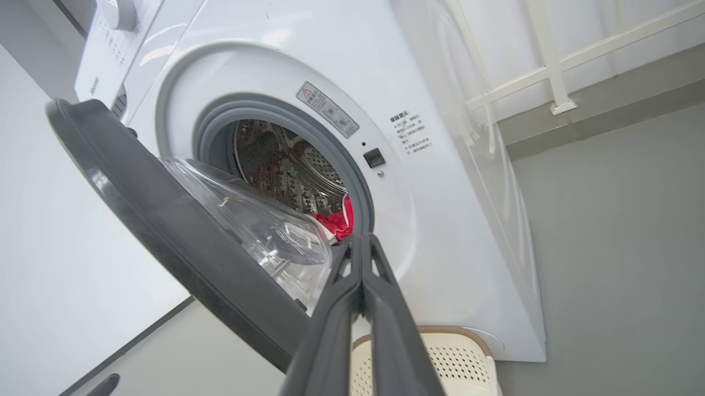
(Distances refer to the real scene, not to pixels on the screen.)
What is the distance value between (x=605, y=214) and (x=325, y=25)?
2.384ft

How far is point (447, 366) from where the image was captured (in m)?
0.505

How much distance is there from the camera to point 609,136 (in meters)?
0.783

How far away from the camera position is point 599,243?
1.850 feet

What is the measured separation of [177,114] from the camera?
0.418m

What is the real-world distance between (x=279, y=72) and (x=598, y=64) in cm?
111.3

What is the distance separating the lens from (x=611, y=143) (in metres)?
0.760

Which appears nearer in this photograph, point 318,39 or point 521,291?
point 318,39

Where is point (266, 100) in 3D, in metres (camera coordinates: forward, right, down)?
(0.355, -0.113, -0.129)

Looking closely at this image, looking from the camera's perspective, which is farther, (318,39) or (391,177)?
(391,177)

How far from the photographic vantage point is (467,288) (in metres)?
0.403

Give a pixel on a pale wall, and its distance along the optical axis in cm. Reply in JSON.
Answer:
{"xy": [606, 17], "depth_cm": 77.7}

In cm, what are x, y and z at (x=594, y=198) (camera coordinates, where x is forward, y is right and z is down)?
(65.6, 60.0, 0.1)

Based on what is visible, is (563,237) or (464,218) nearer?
(464,218)

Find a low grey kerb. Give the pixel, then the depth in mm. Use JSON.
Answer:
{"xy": [606, 109], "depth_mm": 784}

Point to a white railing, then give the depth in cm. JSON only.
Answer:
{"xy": [551, 66], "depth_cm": 85.2}

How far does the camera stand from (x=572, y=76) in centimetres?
92.5

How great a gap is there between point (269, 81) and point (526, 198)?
77.2 cm

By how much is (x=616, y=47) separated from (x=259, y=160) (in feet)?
3.571

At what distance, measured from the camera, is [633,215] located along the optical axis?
1.850ft
